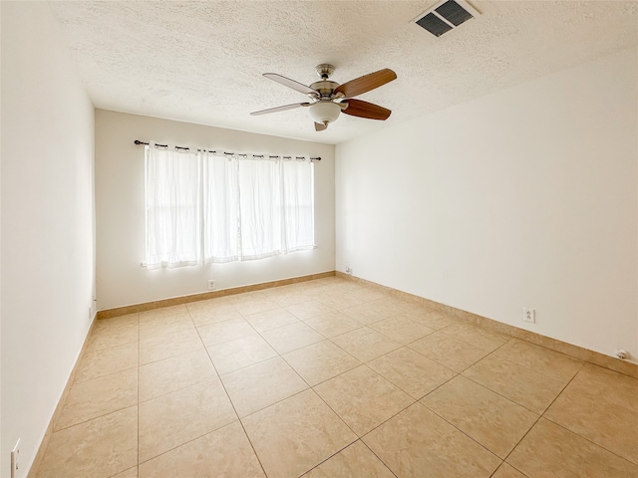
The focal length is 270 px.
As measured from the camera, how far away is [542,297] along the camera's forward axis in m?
2.58

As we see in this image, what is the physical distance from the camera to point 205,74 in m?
2.43

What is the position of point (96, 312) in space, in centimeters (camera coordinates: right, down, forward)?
(-263, 86, 321)

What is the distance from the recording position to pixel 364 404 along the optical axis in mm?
1823

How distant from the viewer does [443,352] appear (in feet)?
8.23

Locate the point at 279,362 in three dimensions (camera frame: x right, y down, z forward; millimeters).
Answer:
(-340, 1071, 2350)

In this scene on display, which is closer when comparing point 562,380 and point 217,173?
point 562,380

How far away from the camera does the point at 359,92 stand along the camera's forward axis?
211 centimetres

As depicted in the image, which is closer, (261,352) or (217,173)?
(261,352)

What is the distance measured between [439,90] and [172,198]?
135 inches

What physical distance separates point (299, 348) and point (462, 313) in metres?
2.00

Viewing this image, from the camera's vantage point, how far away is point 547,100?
97.1 inches

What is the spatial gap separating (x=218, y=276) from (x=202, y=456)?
2.85 m

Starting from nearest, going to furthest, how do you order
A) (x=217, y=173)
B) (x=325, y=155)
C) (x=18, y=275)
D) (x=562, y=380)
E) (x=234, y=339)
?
1. (x=18, y=275)
2. (x=562, y=380)
3. (x=234, y=339)
4. (x=217, y=173)
5. (x=325, y=155)

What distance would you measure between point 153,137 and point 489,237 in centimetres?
423

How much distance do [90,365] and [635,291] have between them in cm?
442

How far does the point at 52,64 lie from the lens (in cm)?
170

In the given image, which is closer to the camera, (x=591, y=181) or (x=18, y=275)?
(x=18, y=275)

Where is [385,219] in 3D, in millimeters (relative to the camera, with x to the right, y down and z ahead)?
(1024, -300, 4207)

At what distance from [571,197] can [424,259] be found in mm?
1649

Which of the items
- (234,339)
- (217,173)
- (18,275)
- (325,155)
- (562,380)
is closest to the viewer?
(18,275)

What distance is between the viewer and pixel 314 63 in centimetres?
223

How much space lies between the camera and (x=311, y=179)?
16.0 ft
